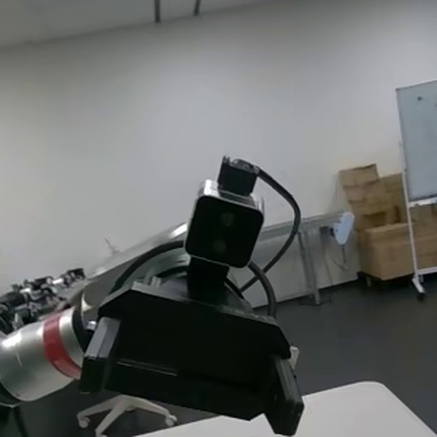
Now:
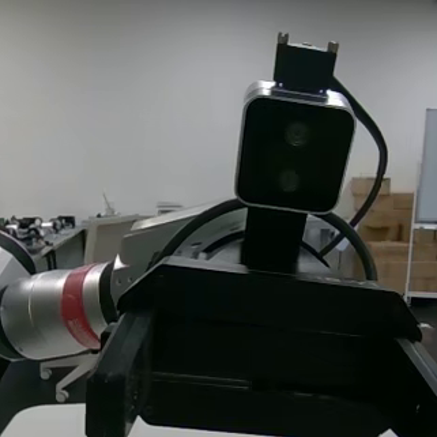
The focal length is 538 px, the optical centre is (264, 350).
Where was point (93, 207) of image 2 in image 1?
[98, 254]
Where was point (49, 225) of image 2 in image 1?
[60, 281]
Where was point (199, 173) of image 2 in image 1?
[191, 201]
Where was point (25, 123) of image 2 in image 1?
[19, 191]
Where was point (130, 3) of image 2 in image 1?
[92, 57]
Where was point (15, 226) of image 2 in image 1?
[28, 289]
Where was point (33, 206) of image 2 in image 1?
[42, 266]
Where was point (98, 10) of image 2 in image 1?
[65, 70]
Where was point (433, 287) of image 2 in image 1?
out of view
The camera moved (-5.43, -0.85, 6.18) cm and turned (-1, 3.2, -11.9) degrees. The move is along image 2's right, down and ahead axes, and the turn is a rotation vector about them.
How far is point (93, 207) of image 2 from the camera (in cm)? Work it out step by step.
In image 1: (98, 254)
Lens distortion: small
With the camera's turn undone = (98, 254) rotated by (1, -3.2, 11.9) degrees = (89, 206)
Shift in x = 89 − 93 = -4 px, too small to triangulate
Depth by eye ≈ 478.2 cm
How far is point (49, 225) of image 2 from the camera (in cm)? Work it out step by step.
In image 1: (60, 281)
Lens distortion: small
With the camera's turn undone = (60, 281) rotated by (1, -3.2, 11.9) degrees = (45, 225)
Shift in x = 45 − 49 = -4 px, too small to triangulate
Depth by eye ≈ 414.9 cm
